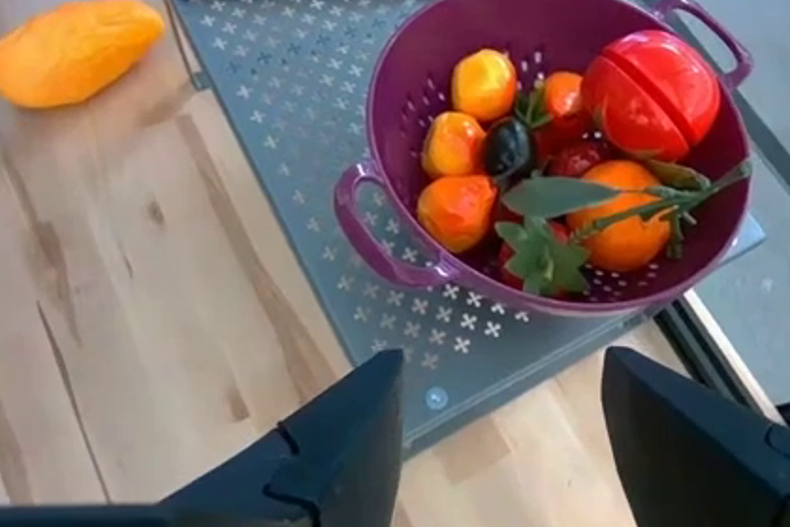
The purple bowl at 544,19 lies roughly 213 mm from the fingertips.
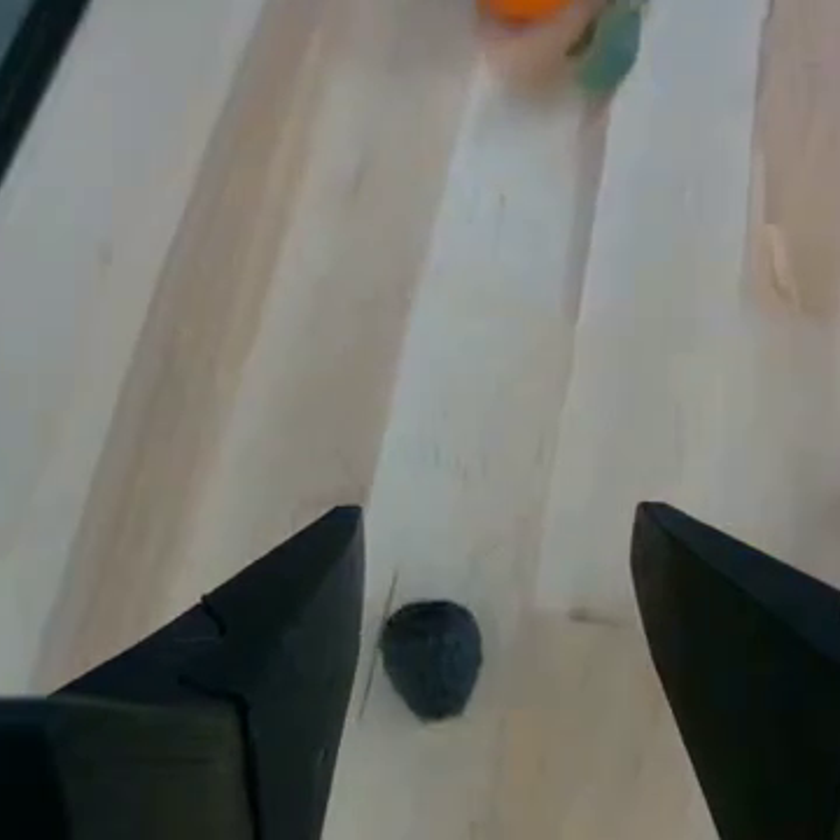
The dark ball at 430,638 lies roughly 66 mm from the fingertips.
